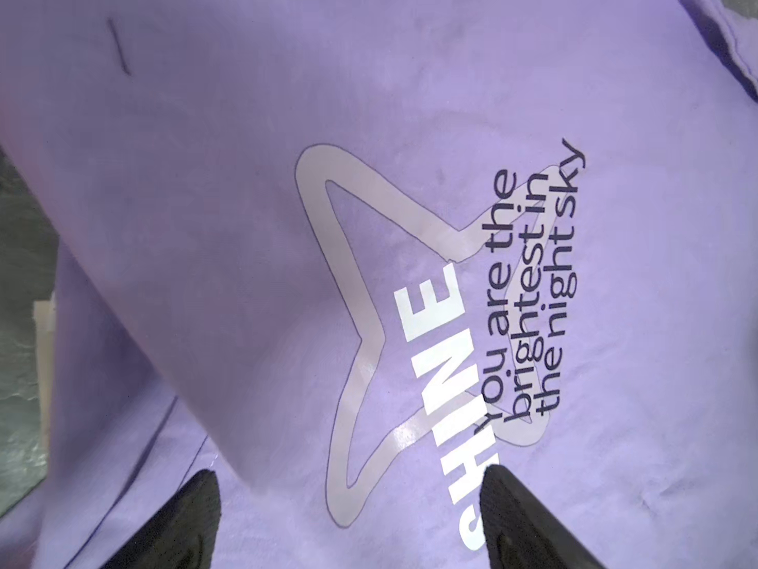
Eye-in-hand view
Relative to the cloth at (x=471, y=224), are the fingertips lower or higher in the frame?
lower
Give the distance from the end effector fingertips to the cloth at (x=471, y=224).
11.9 centimetres
